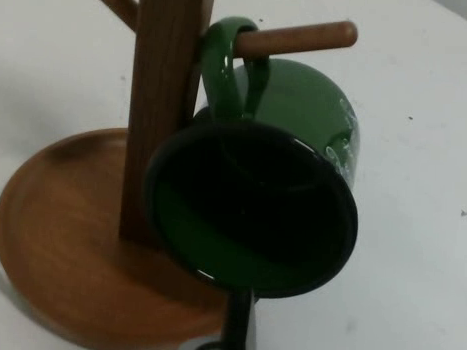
> Quick check: the green mug seen at (x=250, y=204) wider than 3.6 centimeters?
yes
> What is the longest dimension of the green mug seen at (x=250, y=204)?
about 10.2 centimeters
> Give the depth of the green mug seen at (x=250, y=204) relative to the camera.
about 29.0 centimeters
